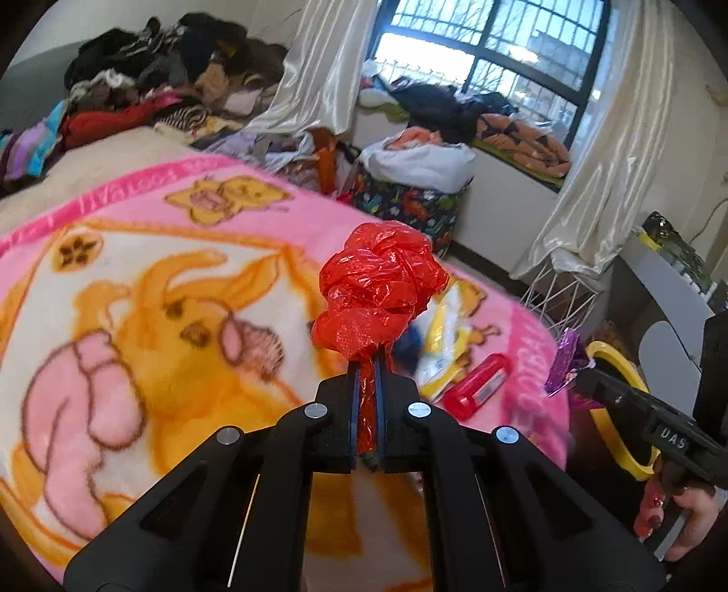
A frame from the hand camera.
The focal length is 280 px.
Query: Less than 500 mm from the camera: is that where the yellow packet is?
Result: yep
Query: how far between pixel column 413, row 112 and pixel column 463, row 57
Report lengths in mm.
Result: 1006 mm
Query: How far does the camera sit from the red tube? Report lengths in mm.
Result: 229 mm
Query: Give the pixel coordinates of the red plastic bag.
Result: column 380, row 284
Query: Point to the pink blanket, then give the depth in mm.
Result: column 136, row 283, 228 mm
